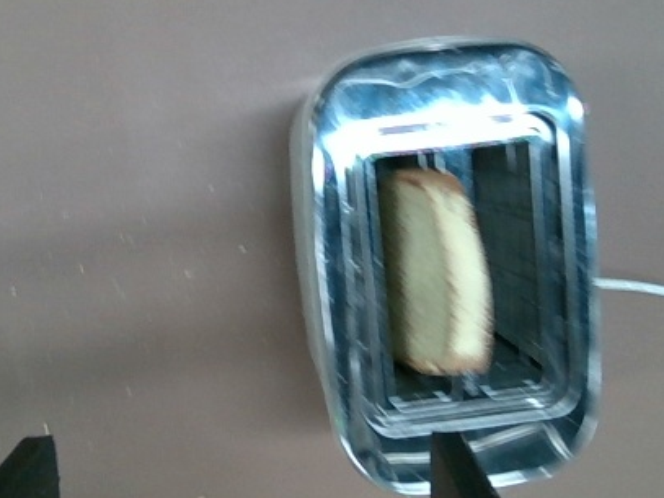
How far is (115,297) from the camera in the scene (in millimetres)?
501

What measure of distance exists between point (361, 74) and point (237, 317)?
0.259 metres

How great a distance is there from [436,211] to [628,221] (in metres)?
0.291

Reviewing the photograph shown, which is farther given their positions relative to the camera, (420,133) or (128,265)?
(128,265)

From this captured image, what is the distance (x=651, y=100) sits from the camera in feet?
1.747

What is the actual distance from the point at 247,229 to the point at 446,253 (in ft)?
0.722

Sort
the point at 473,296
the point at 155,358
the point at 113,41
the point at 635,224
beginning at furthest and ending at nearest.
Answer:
the point at 635,224 > the point at 155,358 > the point at 113,41 > the point at 473,296

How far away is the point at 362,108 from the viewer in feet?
1.061

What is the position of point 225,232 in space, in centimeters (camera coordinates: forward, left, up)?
(50.5, 8.6, 1.3)

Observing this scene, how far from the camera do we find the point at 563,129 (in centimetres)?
34.1

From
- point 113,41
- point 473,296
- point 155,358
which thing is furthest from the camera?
point 155,358

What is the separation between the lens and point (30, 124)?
473 mm

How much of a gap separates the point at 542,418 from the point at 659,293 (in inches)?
10.19

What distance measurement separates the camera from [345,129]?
0.324m

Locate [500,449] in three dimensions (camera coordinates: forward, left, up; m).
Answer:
(0.363, -0.092, -0.111)

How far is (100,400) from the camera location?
1.676 ft

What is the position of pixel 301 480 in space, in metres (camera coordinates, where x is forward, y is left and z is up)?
(0.542, 0.027, -0.195)

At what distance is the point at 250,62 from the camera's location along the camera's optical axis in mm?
488

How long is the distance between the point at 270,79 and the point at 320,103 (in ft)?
0.604

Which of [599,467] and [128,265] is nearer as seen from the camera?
[128,265]

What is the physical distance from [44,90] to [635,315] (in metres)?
0.521

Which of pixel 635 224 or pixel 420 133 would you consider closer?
pixel 420 133

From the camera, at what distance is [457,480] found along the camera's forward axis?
128 mm
